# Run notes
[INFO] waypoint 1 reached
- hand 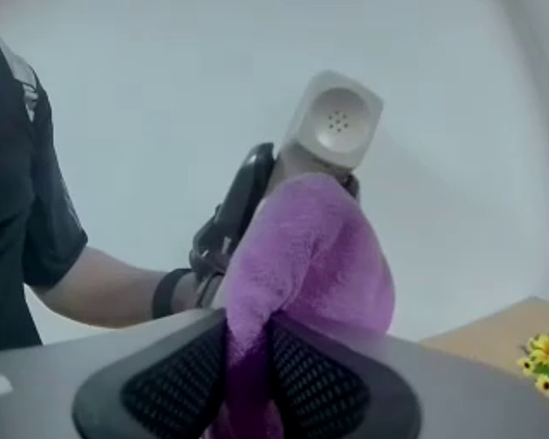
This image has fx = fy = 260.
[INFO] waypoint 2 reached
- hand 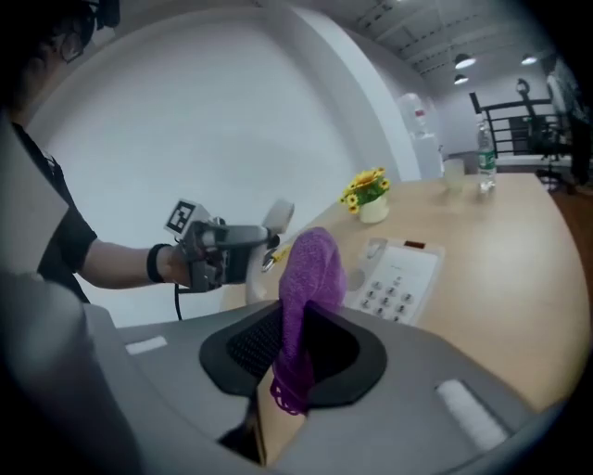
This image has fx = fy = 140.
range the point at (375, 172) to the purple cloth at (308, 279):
45.8 cm
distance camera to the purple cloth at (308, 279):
10.2 cm
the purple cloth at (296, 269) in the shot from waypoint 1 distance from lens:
10.9 cm
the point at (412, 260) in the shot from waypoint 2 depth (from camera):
19.2 cm
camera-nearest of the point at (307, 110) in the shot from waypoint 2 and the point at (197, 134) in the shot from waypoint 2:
The point at (197, 134) in the shot from waypoint 2
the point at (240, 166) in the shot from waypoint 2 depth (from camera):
63.7 cm
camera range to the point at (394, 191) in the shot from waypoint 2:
57.2 cm
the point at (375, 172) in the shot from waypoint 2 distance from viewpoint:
40.3 cm
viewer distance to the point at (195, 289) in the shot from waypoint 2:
18.8 cm
